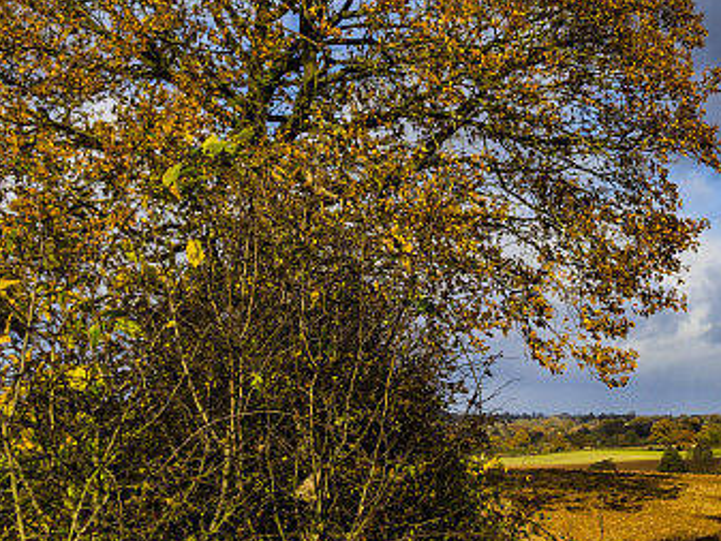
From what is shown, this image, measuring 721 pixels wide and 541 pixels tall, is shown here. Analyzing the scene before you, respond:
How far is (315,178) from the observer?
5.37 meters

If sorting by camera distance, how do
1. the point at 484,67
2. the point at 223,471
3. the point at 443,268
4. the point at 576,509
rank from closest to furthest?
the point at 223,471
the point at 443,268
the point at 484,67
the point at 576,509

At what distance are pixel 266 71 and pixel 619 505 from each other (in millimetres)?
9254

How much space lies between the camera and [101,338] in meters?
3.94

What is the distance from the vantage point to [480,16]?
1075 cm

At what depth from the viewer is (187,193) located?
4.90 m

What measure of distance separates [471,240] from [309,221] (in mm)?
5070

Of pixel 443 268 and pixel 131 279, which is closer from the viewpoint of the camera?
pixel 131 279

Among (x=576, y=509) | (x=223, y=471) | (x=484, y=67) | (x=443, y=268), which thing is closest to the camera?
(x=223, y=471)

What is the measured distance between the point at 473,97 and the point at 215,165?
709cm

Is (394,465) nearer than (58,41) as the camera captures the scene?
Yes

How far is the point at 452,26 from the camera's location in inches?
416

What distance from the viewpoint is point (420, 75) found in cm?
1104

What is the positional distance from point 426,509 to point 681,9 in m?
10.7

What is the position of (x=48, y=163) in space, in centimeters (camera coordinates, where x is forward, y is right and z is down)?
(897, -339, -119)

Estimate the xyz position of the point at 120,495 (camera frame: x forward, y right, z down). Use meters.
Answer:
(4.11, -1.16, 1.08)

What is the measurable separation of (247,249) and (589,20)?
8566 mm

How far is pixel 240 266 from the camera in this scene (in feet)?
15.6

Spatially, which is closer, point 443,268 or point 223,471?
point 223,471

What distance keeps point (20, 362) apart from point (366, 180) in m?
4.71

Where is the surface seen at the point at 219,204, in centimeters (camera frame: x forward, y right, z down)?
(485, -83, -40)

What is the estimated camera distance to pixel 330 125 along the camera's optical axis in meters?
10.1

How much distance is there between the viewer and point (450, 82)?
1070cm
